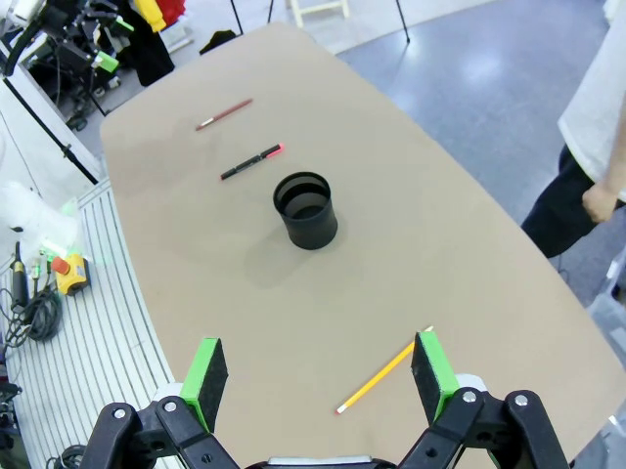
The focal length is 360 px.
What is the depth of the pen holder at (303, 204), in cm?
55.8
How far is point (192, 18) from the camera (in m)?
2.731
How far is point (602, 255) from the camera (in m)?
1.350
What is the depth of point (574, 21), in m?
2.205
